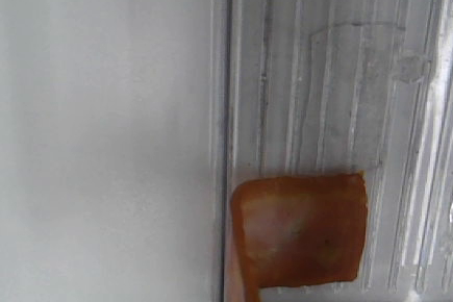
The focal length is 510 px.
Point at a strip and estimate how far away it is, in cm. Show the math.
Location: (300, 235)
Edges: (237, 261), (365, 244)
Apparent span = √((365 - 237)² + (261 - 244)²) = 129 px
Real span ≈ 4.8 cm
Distance = focal length × real span / apparent span = 510 × 4.8 / 129 = 19.0 cm
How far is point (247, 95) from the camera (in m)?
0.173
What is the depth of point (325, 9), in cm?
16.6
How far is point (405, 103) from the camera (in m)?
0.179
